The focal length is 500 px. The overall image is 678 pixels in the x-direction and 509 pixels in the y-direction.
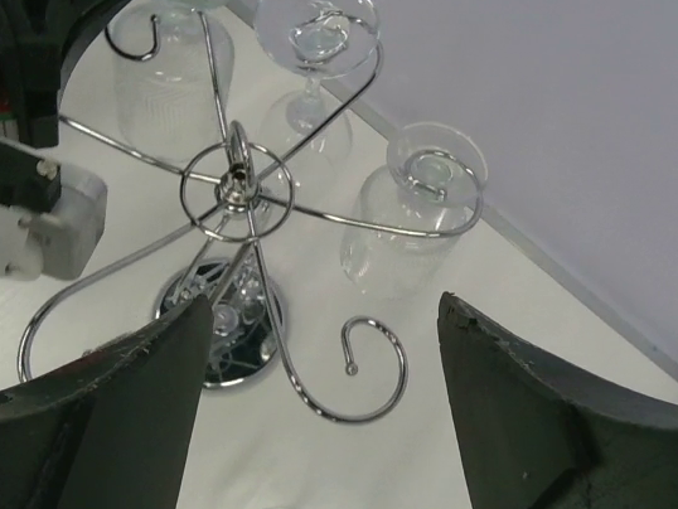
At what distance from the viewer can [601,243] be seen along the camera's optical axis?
61.2cm

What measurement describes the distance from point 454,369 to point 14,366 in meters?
0.500

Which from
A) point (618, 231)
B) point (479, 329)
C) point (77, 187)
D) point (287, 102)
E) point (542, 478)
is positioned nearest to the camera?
point (542, 478)

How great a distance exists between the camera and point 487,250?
65.4 centimetres

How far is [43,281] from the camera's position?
0.512 m

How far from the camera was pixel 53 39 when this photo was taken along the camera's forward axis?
16.6 centimetres

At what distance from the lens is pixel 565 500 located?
0.227ft

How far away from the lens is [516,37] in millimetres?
491

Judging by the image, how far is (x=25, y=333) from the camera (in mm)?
485

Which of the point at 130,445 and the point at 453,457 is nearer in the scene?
the point at 130,445

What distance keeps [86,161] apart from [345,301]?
0.342 m

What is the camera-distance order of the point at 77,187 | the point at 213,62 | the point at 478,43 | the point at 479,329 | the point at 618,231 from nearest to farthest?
the point at 479,329
the point at 77,187
the point at 213,62
the point at 478,43
the point at 618,231

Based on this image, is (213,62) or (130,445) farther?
(213,62)

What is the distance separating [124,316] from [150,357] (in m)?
0.462

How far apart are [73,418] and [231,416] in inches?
18.49

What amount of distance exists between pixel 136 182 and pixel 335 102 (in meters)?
0.285

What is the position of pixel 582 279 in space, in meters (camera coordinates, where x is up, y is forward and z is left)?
(-0.033, 0.674, -0.334)

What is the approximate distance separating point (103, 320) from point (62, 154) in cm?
20.4

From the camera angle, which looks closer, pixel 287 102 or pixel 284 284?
pixel 284 284

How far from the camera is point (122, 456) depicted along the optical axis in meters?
0.087

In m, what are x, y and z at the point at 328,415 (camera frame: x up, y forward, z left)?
(-0.170, 0.529, 0.011)

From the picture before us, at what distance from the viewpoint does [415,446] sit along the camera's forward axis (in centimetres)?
54.6

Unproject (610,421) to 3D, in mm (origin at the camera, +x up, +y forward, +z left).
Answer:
(-21, 61, -33)
